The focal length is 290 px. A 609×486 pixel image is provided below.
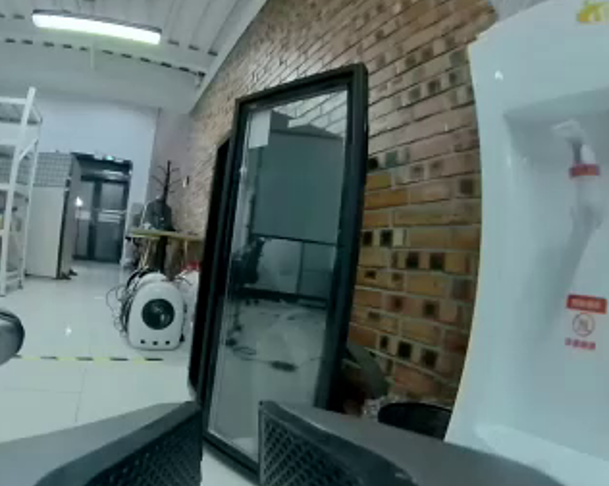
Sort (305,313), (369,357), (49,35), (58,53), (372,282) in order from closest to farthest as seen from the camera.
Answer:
(305,313) < (369,357) < (372,282) < (49,35) < (58,53)

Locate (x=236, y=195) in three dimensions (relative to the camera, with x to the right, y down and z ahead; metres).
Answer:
(-0.180, -0.129, 0.763)

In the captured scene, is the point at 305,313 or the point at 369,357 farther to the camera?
the point at 369,357

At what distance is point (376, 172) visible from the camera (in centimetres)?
93.3

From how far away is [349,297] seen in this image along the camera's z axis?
583 mm

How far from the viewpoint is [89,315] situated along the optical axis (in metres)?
1.74

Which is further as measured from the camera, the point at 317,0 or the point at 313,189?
the point at 317,0

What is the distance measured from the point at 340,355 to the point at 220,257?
389 mm

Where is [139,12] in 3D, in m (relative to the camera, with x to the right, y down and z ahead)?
(-1.525, -2.429, 2.239)

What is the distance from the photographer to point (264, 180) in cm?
73.8

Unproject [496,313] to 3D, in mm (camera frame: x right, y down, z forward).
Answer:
(173, 59, 246)

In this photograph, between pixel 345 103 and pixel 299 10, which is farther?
pixel 299 10

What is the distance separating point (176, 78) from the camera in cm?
324.1

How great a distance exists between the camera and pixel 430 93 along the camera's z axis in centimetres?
78.7

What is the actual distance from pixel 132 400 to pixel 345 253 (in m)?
0.95

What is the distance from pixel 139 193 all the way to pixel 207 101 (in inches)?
67.40

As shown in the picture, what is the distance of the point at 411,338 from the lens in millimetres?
754

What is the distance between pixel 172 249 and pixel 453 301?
2666 mm

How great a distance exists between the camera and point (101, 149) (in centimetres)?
330.5

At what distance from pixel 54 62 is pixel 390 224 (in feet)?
13.52

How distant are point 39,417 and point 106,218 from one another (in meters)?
3.60

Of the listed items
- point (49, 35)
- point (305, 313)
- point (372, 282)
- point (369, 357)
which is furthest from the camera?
point (49, 35)

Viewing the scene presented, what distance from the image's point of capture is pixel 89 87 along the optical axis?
273.7cm
